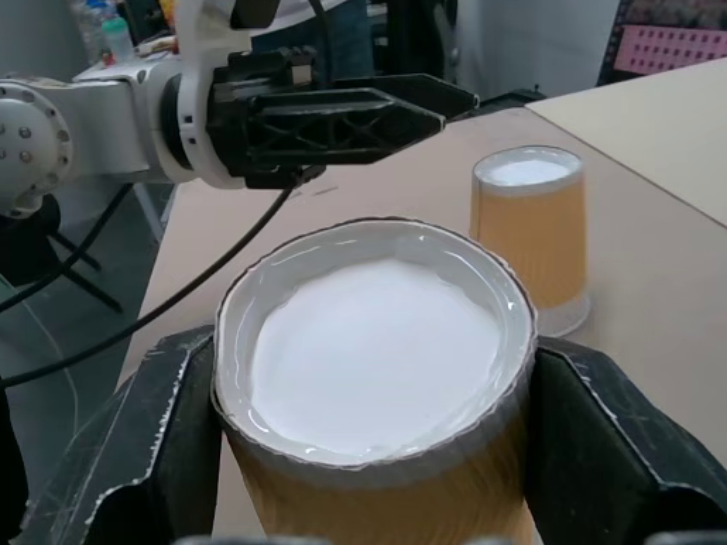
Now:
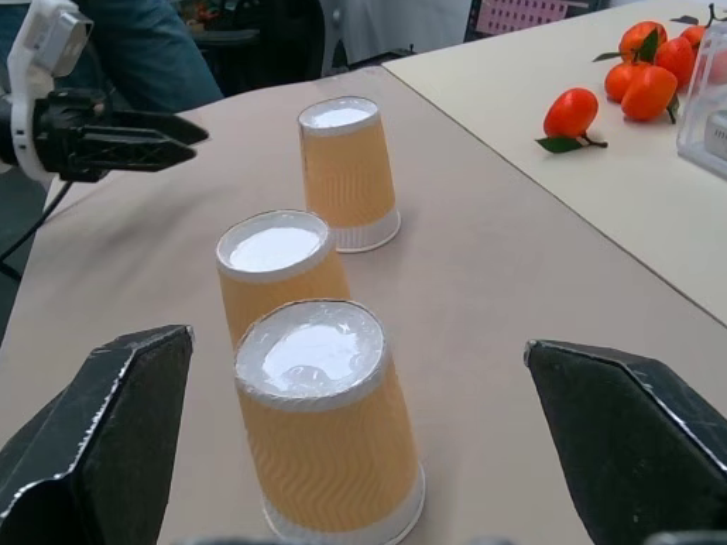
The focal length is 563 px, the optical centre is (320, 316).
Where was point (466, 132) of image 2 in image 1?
[652, 187]
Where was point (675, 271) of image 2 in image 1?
out of view
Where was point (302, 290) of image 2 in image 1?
hidden
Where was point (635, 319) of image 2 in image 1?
out of view
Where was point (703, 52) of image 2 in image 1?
out of view
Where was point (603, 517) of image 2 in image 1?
on the gripper
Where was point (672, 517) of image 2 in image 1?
on the gripper
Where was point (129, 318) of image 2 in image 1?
hidden
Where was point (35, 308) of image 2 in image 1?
hidden
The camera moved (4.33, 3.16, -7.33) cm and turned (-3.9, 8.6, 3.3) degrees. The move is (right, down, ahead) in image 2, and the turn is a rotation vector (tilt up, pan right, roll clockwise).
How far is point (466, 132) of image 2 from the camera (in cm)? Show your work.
Match in image 1: (652, 187)
Lens distortion: small
Without the rotation = (652, 187) rotated by (3.9, -8.6, -3.3) degrees = (543, 141)
Parallax in x = 543 - 466 = 77 px
Pixels from centre = 543 - 320 = 223 px
Depth = (focal length * move right - pixels from centre * move ahead) / parallax = (563 * 4.33 - 223 * (-7.33)) / 77 = (2437.79 - (-1634.59)) / 77 = 4072.38 / 77 = 52.9 cm
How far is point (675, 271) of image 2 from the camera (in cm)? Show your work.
Match in image 1: out of view, so can't triangulate
Estimated depth ≈ 32.2 cm
